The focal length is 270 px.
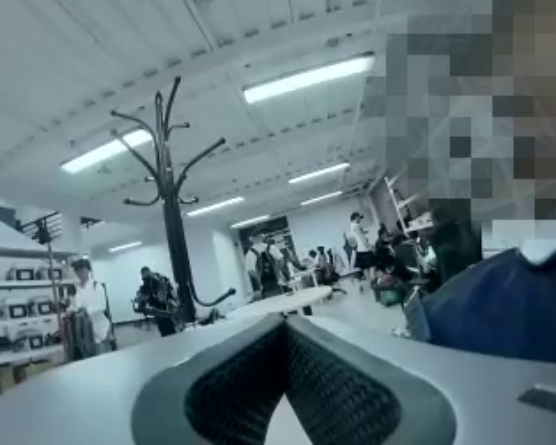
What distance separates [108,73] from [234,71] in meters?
1.177

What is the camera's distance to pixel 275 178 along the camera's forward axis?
168.18 inches

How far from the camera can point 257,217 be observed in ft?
14.286

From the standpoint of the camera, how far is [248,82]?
2.479 m

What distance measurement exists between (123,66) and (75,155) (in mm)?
1684

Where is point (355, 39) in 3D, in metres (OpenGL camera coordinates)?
(0.710, 1.655, -2.051)

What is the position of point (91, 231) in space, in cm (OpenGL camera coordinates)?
(-310.2, -21.7, -397.7)

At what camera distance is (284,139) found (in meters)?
3.737

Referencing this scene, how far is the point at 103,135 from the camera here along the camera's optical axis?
8.885 feet

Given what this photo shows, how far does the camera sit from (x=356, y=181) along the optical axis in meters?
4.094

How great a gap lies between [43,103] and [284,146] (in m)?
3.032

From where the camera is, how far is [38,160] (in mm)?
2843

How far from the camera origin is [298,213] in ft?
14.000

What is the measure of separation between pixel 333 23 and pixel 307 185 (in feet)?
8.677

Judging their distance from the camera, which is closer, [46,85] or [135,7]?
[135,7]

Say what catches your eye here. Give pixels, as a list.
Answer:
- coat rack (174, 202)
